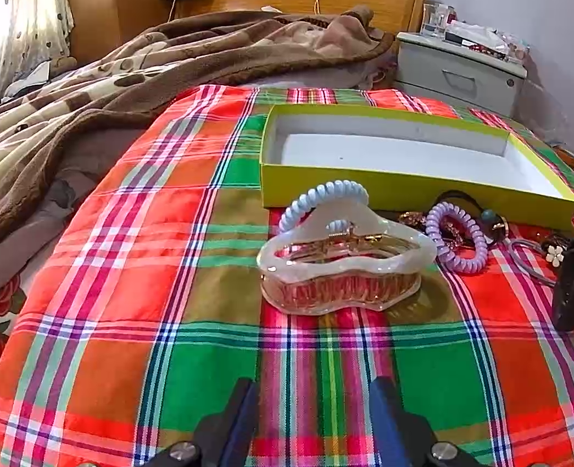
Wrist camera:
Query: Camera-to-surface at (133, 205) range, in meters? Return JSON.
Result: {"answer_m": 0.254}
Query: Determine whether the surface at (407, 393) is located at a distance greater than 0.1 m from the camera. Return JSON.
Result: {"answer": true}
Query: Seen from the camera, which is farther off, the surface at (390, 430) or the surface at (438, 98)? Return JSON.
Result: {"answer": "surface at (438, 98)"}
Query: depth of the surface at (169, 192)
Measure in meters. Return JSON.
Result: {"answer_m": 0.262}
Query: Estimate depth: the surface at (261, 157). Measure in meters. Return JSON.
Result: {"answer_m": 0.239}
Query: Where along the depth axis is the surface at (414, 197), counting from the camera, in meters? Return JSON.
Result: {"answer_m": 0.235}
